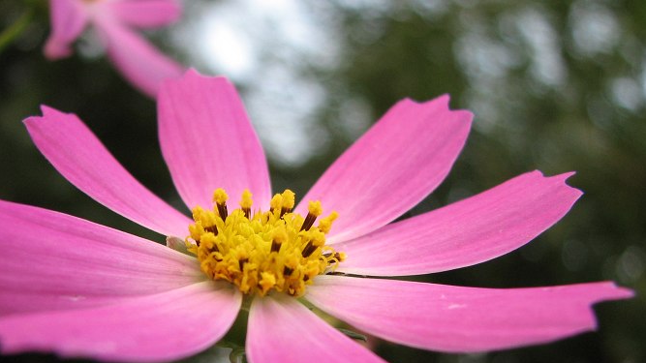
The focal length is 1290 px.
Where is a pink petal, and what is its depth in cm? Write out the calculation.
Position in the image: (461, 311)
Edge pixels: (307, 296), (630, 296)
Span in the image = 630 - 307 = 323 px
Real span ~ 2.9 cm
Distance from the camera = focal length * real span / span in the image = 1290 * 2.9 / 323 = 11.6 cm
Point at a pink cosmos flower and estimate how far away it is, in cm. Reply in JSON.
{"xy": [259, 259], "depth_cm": 13.3}
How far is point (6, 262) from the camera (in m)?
0.110
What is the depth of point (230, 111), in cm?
15.0
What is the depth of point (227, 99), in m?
0.150
